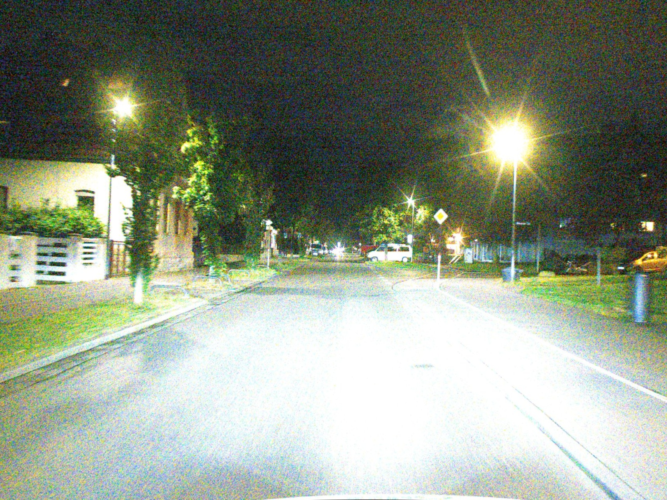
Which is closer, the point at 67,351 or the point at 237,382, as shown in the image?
the point at 237,382

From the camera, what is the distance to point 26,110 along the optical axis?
30011 mm

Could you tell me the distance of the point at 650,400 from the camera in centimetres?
676

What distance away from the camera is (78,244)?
73.4 ft

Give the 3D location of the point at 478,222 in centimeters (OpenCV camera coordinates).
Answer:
(1155, -210, 5298)

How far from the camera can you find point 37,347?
31.1ft

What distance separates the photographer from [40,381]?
304 inches

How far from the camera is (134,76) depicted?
15.2 metres

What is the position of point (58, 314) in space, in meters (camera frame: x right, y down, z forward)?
(-5.33, 1.20, 13.33)

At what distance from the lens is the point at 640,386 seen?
24.5 feet

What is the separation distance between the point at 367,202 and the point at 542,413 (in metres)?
63.9

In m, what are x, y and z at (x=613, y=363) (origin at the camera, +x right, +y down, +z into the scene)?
(3.82, 1.48, 9.01)

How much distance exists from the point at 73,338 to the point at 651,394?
8175 millimetres

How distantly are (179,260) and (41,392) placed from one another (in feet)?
93.1

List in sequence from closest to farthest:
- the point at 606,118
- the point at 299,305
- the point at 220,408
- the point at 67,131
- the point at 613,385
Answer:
1. the point at 220,408
2. the point at 613,385
3. the point at 299,305
4. the point at 67,131
5. the point at 606,118

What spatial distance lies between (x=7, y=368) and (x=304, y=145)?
40.7 meters

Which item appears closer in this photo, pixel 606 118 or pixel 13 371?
pixel 13 371

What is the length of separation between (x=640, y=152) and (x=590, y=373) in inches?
1765

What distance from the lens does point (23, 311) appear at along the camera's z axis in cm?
1374

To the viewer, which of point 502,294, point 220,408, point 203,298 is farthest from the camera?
point 502,294

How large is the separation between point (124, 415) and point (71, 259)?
1742cm

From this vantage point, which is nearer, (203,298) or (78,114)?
(203,298)

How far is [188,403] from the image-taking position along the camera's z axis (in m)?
6.67
